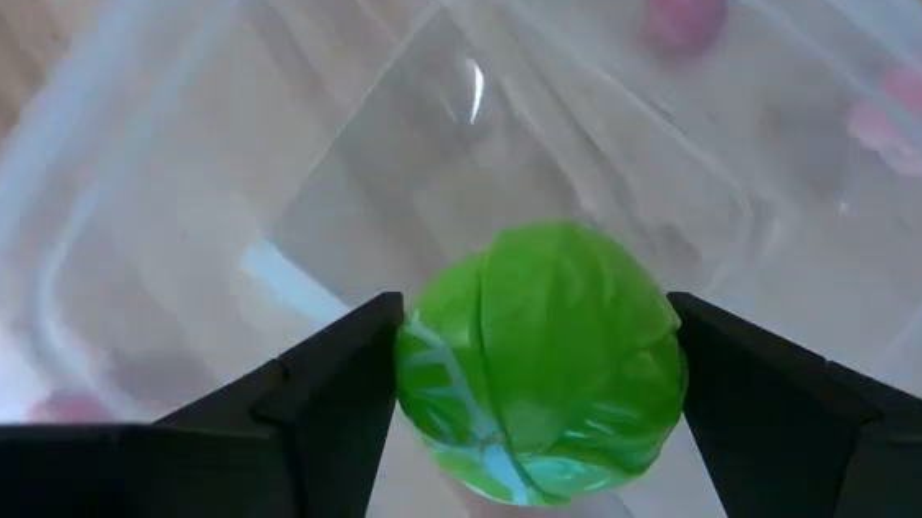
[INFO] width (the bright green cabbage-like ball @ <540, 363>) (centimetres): 4.8
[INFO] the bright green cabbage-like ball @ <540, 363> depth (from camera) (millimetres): 81
